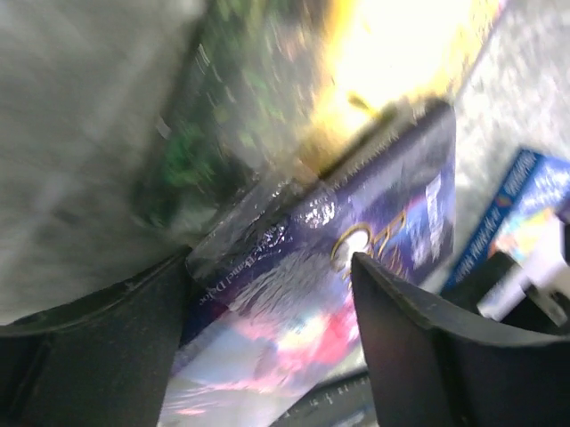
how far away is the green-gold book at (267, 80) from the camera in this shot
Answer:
116 mm
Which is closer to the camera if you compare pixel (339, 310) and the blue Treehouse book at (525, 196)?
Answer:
Pixel (339, 310)
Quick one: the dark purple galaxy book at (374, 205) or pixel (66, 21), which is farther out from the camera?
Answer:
The dark purple galaxy book at (374, 205)
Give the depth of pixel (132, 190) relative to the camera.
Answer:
122 mm
